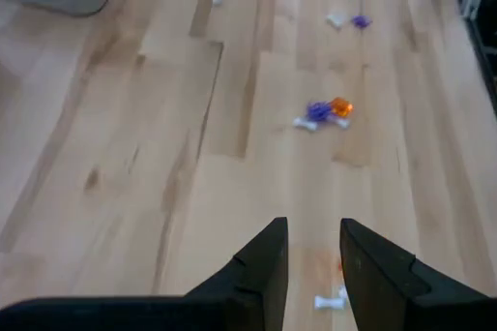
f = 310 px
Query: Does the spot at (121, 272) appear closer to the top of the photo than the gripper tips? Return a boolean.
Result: false
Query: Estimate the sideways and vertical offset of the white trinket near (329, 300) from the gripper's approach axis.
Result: right: 1.0 inches / down: 5.2 inches
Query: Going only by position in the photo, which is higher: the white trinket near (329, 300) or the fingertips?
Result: the fingertips
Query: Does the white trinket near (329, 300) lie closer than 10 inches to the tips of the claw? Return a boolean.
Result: true
